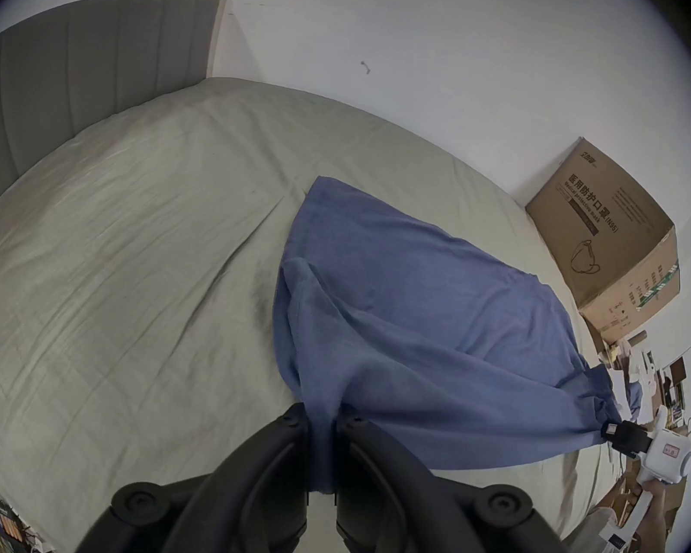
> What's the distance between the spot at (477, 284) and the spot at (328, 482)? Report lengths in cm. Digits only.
33.0
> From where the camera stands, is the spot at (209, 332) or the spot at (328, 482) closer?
spot at (328, 482)
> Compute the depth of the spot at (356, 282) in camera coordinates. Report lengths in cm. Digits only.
24.5
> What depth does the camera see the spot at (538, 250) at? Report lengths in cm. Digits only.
64.7
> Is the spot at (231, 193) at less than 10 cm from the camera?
No
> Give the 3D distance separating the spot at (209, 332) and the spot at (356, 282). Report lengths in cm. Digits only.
14.4
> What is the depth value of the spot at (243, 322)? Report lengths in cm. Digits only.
18.2
